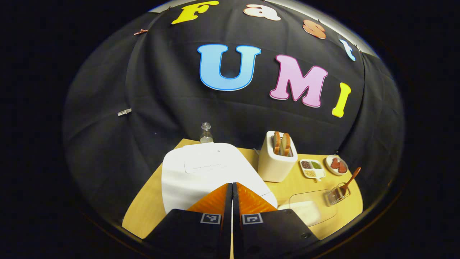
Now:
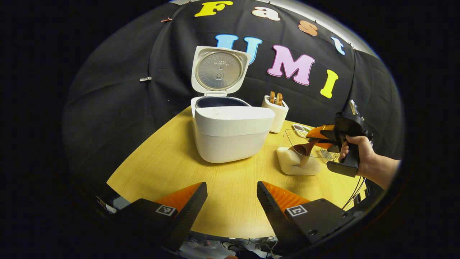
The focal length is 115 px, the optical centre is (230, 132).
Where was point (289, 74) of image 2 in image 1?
[297, 95]
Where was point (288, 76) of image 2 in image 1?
[296, 98]
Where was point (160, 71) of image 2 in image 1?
[139, 99]
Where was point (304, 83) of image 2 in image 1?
[314, 105]
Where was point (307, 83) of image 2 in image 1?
[318, 104]
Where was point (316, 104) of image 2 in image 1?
[326, 127]
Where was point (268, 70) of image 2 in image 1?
[271, 92]
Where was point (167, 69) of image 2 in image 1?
[147, 98]
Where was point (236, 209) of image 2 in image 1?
out of view
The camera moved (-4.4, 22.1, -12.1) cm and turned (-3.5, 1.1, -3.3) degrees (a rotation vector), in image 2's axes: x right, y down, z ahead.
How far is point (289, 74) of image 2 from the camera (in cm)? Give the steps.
Match in image 1: (297, 95)
Lens distortion: too large to triangulate
Depth: about 63.5 cm
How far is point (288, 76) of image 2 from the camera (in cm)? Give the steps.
Match in image 1: (296, 98)
Lens distortion: too large to triangulate
Depth: about 64.3 cm
